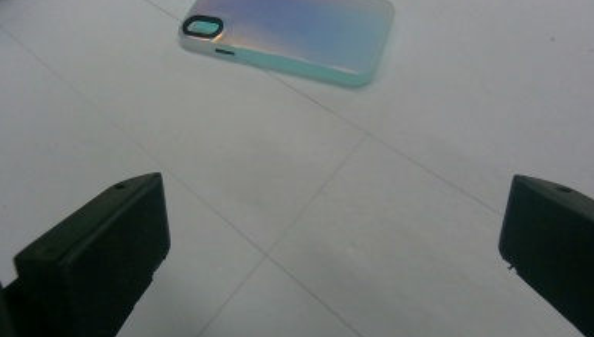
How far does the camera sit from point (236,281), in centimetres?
approx. 17.6cm
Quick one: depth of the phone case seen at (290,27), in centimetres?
approx. 23.4cm
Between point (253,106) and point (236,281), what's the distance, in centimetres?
approx. 10.9cm
